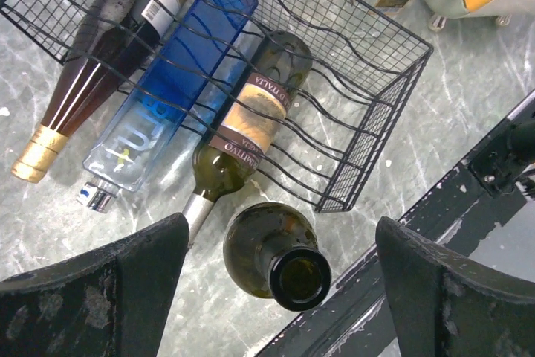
Query: From the image, estimate how long the gold foil cap at pixel [46, 144] really is. Give it in inches.
Result: 2.4 inches
Query: the bottle at pixel [276, 264] vs the gold foil cap at pixel [46, 144], which is further away
Result: the gold foil cap
